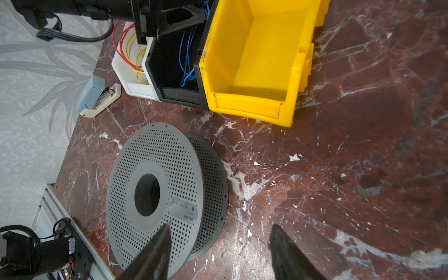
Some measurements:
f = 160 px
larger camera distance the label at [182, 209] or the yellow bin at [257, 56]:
The yellow bin.
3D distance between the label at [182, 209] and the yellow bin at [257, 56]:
23.7cm.
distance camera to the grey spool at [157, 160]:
22.5cm.
